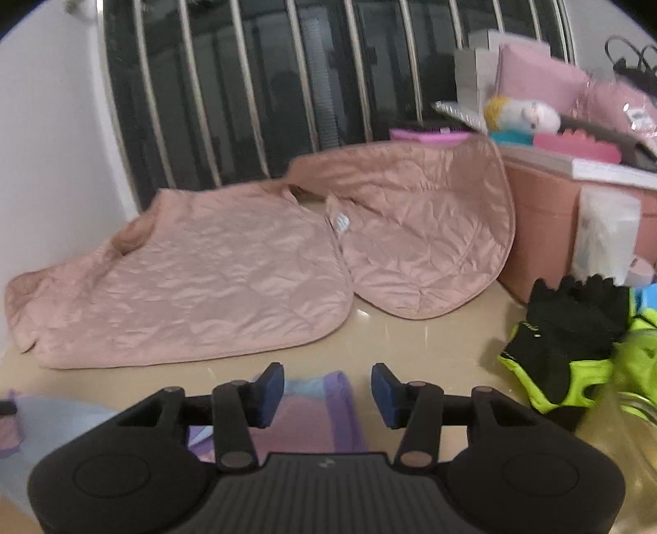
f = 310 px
What's the range from the camera to the spot at pixel (x=129, y=302) (centimetres)? Answer: I'd say 38.3 cm.
What's the range from the camera to the spot at pixel (x=137, y=380) (centimetres)? Answer: I'd say 25.8 cm.
What's the range from the camera to the spot at pixel (x=216, y=374) (centimetres)? Answer: I'd say 25.8 cm.
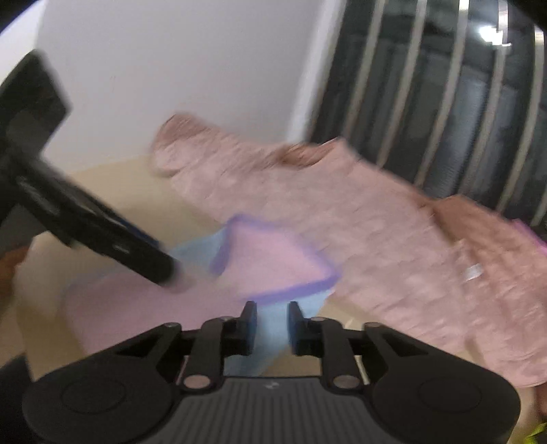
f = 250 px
What's the range from the camera to the spot at pixel (x=121, y=136) (centimetres)? Answer: I'd say 45.1 cm.
What's the range from the camera to the spot at pixel (x=111, y=152) (centimetres)? Answer: I'd say 45.3 cm.
What's the range from the camera to the spot at pixel (x=232, y=238) (centimetres)? Answer: I'd say 30.1 cm.
